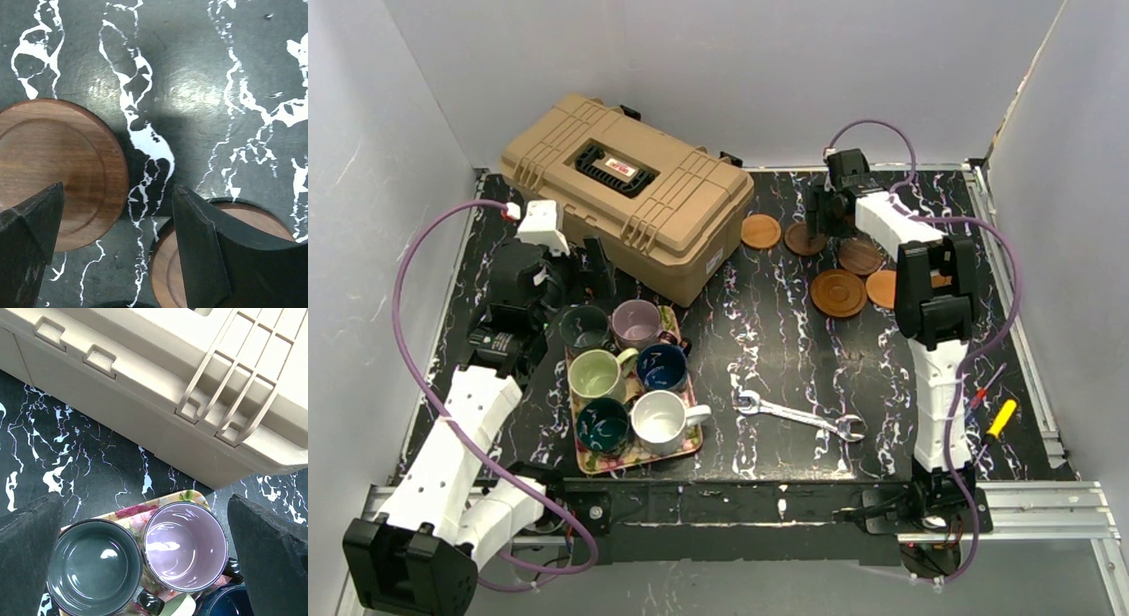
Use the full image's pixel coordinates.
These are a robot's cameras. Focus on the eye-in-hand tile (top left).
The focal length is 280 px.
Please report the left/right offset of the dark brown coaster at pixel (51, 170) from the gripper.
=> left: 36 mm
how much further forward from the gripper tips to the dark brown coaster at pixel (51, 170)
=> roughly 12 mm
